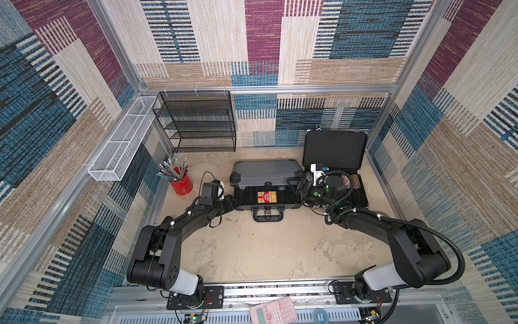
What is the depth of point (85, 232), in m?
0.660
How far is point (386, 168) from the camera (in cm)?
109.1
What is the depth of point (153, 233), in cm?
46.8
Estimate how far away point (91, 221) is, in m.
0.680
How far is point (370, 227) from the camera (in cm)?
56.1
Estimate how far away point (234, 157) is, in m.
1.167
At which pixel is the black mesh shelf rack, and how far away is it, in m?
(194, 121), 1.121 m
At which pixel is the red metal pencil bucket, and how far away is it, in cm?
(184, 186), 97.9 cm
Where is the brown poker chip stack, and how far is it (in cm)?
(355, 184), 101.3 cm
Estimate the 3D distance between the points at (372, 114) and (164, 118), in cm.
111.5
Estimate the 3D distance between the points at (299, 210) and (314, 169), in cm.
25.1
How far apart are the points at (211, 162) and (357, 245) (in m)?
0.835
